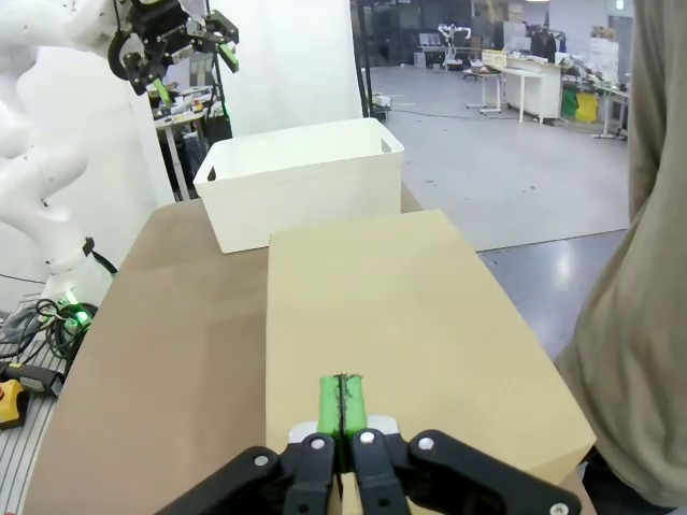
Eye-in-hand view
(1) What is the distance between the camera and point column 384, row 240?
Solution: 428 millimeters
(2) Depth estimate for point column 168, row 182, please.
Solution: 1771 millimeters
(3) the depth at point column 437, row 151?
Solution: 3890 millimeters
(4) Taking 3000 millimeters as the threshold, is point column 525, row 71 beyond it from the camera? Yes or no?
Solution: Yes
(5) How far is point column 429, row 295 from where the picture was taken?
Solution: 345 millimeters
